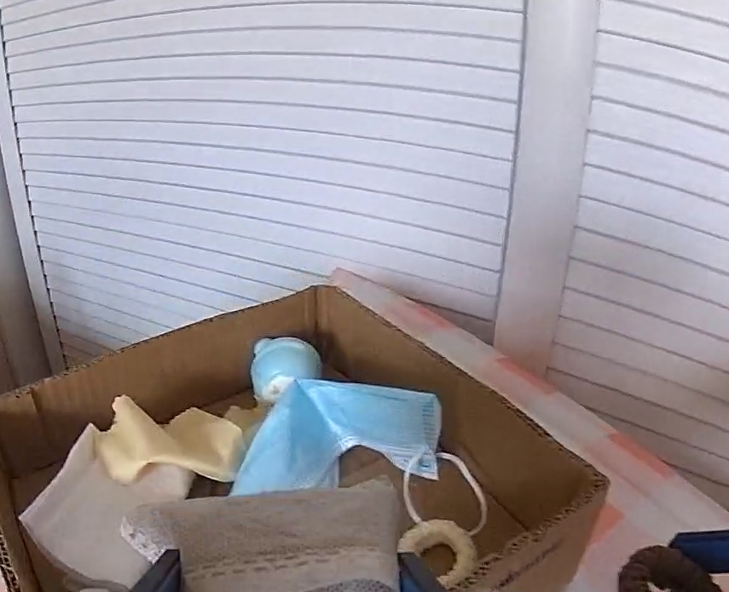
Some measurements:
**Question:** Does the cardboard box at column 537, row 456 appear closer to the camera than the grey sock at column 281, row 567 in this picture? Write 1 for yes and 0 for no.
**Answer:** 0

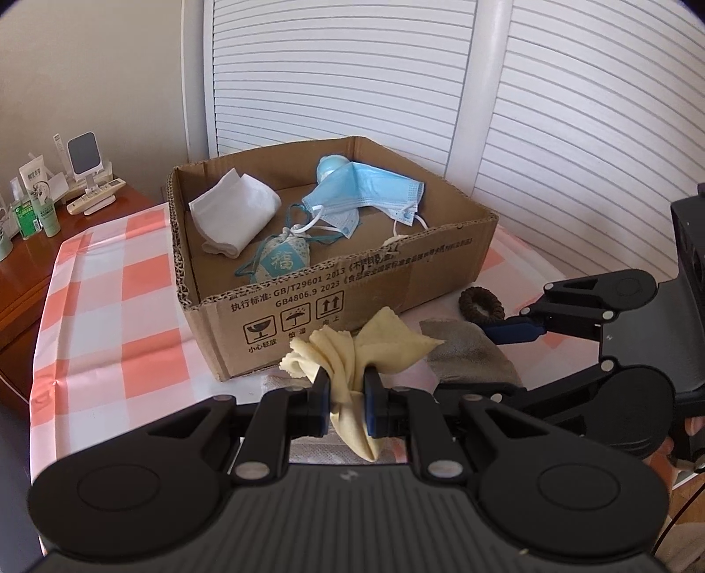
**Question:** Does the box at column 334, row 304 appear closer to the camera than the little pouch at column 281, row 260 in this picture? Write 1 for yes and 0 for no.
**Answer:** 1

